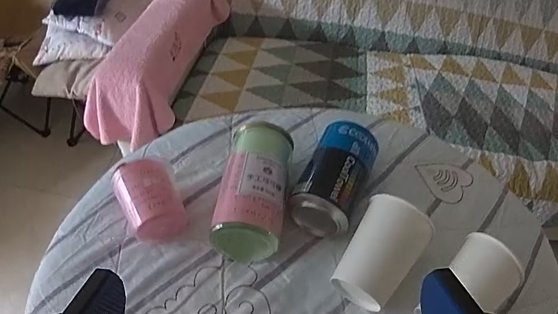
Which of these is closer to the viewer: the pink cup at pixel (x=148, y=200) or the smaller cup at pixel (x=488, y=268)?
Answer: the smaller cup
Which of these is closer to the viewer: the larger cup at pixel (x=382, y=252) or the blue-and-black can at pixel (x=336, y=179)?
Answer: the larger cup
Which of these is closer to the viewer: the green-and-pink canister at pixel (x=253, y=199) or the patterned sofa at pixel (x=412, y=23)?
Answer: the green-and-pink canister
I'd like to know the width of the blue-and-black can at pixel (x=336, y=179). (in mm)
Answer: 61 mm
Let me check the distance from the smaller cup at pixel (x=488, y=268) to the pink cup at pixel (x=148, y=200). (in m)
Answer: 0.320 m
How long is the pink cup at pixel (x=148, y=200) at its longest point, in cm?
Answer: 9.1 cm
